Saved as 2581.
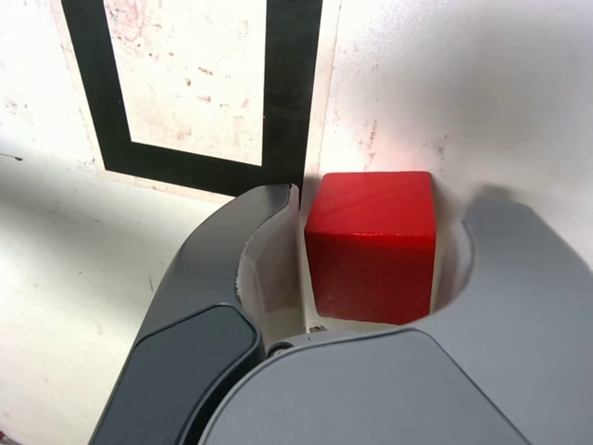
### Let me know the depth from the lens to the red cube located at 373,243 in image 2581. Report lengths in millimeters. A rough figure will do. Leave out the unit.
110

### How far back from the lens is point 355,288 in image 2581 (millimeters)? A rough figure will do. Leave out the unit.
122

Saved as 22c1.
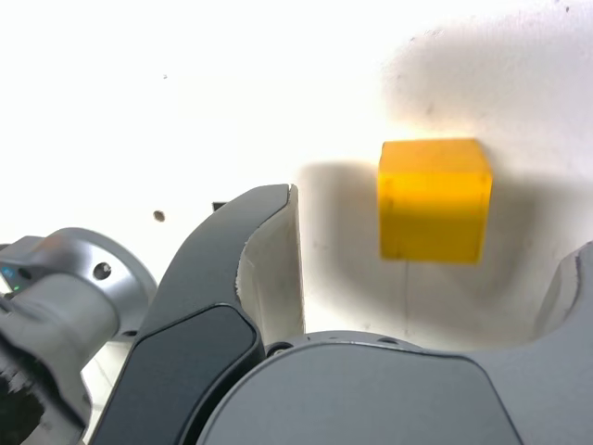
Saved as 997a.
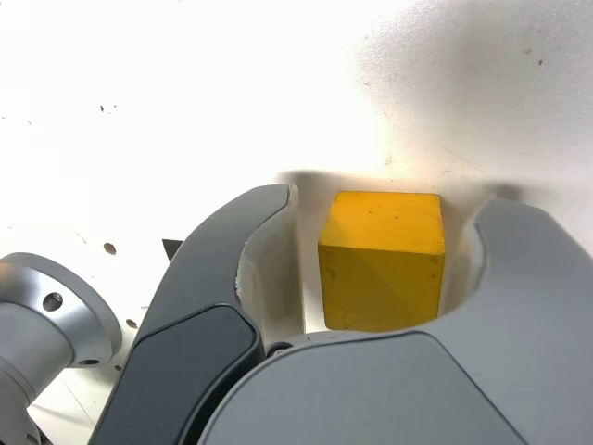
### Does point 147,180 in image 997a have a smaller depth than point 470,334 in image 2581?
No

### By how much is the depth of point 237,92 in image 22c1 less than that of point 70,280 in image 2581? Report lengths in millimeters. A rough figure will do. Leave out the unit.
59

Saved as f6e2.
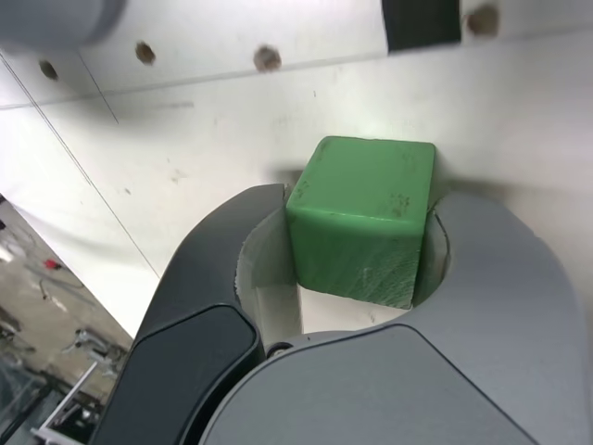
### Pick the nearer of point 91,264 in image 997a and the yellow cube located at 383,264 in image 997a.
yellow cube located at 383,264 in image 997a

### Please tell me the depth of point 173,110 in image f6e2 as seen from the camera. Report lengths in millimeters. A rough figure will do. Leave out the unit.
153

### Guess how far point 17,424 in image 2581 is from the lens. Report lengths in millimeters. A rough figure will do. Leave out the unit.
460

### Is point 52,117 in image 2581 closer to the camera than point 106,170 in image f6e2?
Yes

